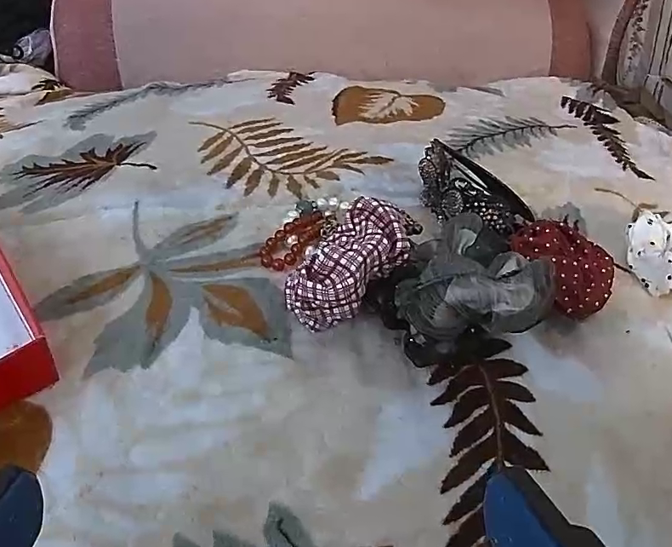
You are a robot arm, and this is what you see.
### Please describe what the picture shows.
A small pile of scrunchies, beads and other hair accessories lies on a pale leaf-patterned fabric, with part of a red box at the left and two dark blue gripper tips at the bottom edge.

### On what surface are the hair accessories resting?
A leaf-patterned fabric cover

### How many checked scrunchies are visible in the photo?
One

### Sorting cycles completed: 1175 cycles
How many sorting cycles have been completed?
A total of 1175 sorting cycles have been completed.

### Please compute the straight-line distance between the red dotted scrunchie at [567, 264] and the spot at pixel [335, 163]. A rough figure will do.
8 inches.

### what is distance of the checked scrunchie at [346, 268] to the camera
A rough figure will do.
9 inches.

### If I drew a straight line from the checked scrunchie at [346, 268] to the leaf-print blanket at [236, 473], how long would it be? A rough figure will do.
4 inches.

